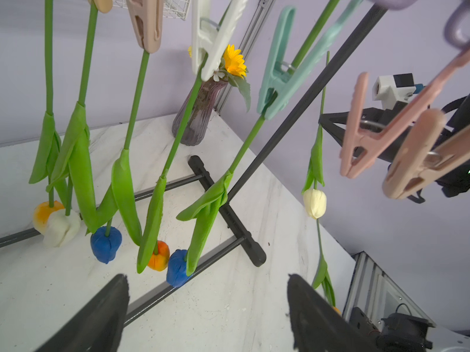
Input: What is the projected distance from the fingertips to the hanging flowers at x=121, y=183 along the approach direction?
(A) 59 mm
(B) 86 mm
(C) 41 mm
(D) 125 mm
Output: (D)
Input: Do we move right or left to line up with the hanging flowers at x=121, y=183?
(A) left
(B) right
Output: (A)
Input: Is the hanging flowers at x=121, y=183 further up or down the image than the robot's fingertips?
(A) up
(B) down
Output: (A)
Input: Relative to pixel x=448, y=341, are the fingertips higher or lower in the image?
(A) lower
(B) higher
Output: (B)
